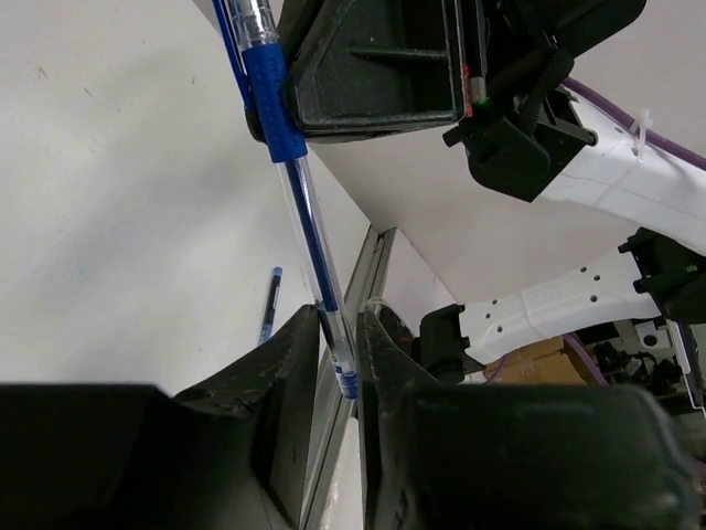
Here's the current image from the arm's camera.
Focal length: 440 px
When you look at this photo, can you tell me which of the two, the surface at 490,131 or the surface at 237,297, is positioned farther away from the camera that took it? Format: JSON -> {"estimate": "surface at 237,297"}
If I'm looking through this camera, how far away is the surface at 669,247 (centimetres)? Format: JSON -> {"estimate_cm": 39.5}
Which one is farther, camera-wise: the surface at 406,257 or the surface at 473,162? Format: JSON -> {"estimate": "surface at 406,257"}
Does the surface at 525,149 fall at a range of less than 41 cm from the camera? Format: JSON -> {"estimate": true}
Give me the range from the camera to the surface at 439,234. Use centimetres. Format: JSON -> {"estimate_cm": 80.8}
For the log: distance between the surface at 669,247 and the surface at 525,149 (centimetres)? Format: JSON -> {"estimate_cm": 23.2}
